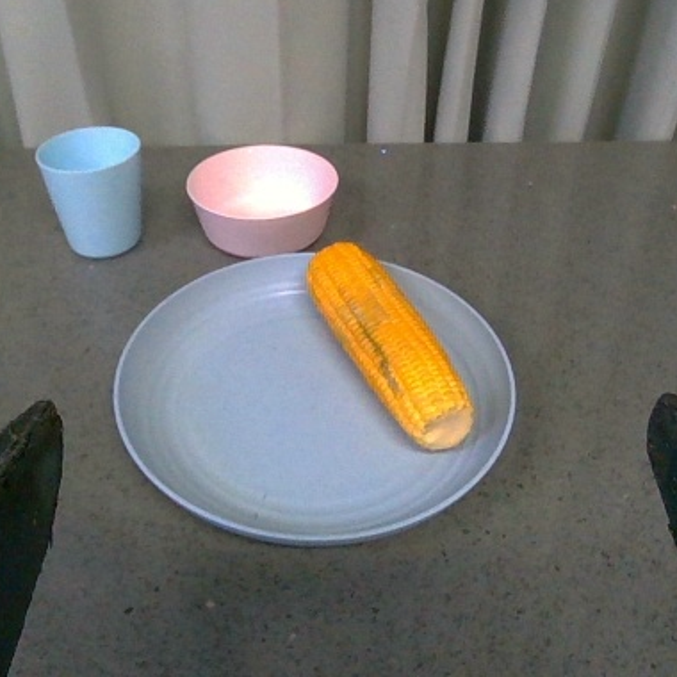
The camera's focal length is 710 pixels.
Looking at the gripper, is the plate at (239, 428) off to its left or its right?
left

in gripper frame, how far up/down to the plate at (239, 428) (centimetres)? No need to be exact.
down by 22

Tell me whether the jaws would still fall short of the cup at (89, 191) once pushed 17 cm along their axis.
yes

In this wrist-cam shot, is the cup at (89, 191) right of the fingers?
no

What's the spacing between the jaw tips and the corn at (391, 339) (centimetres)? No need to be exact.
30

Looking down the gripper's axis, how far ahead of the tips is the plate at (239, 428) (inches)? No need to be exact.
9

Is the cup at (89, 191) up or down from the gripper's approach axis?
down

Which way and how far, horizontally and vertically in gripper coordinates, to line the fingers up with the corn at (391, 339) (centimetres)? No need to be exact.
right by 4, then down by 17

